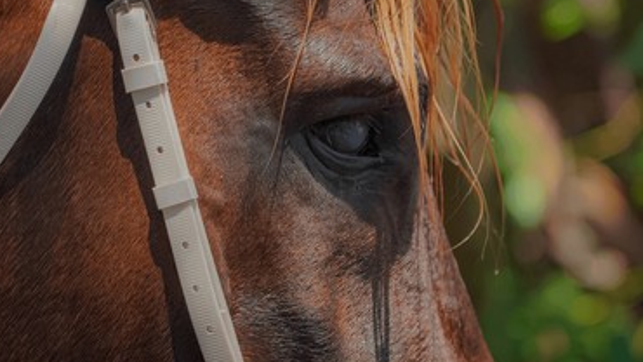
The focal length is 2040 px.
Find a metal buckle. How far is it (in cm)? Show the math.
Pixel: (129, 7)
Edge pixels: (105, 7), (155, 20)
Apparent size = √((155 - 105)² + (20 - 7)²) = 52 px
True size ≈ 3.2 cm
Distance = focal length × true size / apparent size = 2040 × 3.2 / 52 = 125.5 cm
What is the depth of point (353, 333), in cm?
128.4
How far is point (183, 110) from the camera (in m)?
1.268
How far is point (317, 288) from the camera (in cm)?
127.5
